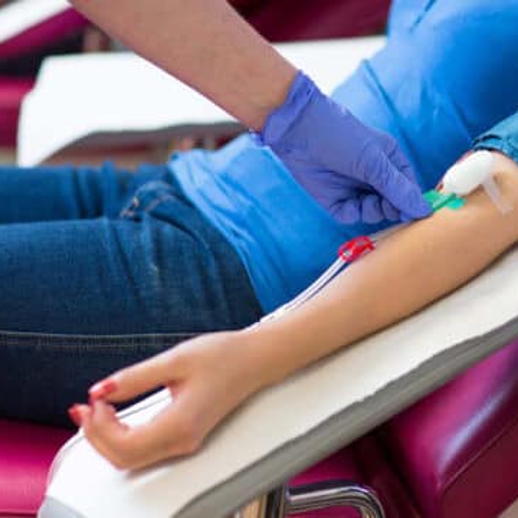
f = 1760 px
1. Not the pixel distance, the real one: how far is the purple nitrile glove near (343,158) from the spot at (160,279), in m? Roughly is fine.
0.2 m
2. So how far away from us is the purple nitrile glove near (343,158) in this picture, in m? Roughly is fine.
1.6 m
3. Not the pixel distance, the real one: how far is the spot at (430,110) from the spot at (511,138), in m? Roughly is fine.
0.2 m
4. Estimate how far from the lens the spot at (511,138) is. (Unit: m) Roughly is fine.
1.6 m
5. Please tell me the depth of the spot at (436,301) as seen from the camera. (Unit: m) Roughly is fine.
1.5 m
